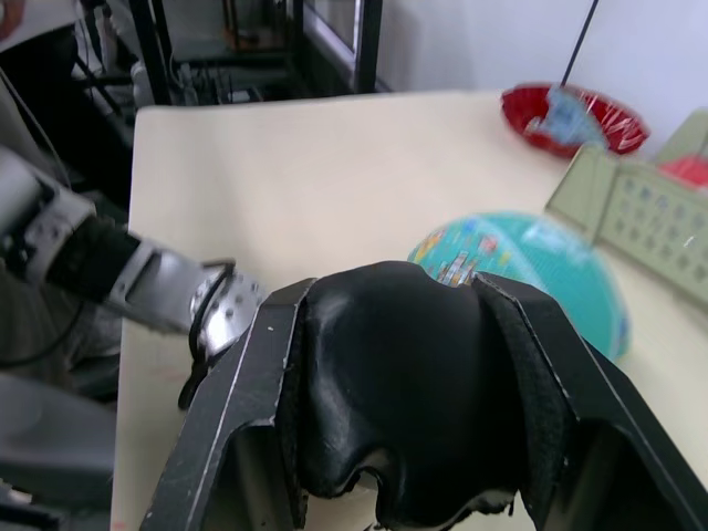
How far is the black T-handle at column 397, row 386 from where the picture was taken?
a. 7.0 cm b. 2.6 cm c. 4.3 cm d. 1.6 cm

a

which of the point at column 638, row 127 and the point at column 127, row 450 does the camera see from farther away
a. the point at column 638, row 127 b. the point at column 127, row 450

a

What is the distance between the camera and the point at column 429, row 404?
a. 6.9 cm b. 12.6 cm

a

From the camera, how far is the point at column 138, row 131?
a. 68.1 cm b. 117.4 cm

a

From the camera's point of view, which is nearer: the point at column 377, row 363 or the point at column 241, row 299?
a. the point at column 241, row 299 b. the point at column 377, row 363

b

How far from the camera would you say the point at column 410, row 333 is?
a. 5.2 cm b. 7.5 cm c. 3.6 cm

b

